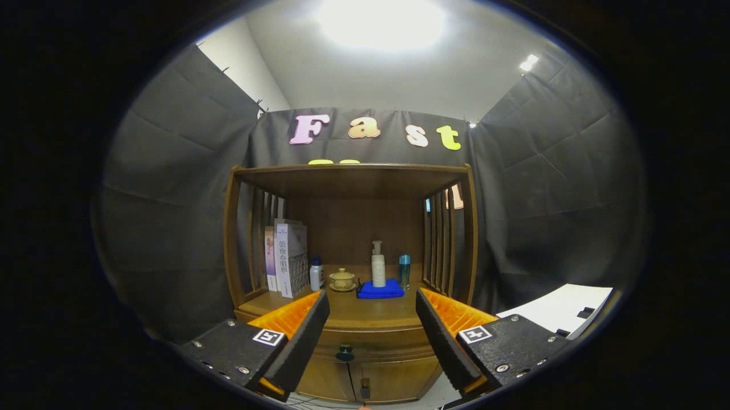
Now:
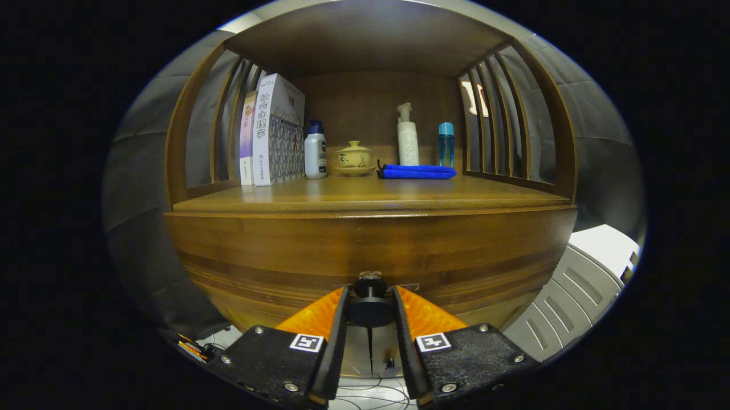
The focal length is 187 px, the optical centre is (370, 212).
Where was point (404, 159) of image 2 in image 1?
[375, 280]
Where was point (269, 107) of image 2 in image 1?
[287, 253]
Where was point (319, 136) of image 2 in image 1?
[319, 268]
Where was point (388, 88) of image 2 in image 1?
[367, 217]
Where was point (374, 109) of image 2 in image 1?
[357, 236]
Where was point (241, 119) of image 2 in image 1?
[265, 248]
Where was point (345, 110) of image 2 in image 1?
[336, 236]
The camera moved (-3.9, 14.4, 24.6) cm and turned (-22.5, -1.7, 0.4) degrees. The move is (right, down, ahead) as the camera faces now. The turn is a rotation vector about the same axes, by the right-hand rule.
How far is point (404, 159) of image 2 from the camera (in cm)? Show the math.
Same point in image 1: (375, 280)
Lens distortion: too large to triangulate
Depth by eye ≈ 38.2 cm
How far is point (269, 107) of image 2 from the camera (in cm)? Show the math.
Same point in image 1: (287, 253)
Lens distortion: too large to triangulate
Depth by eye ≈ 23.2 cm
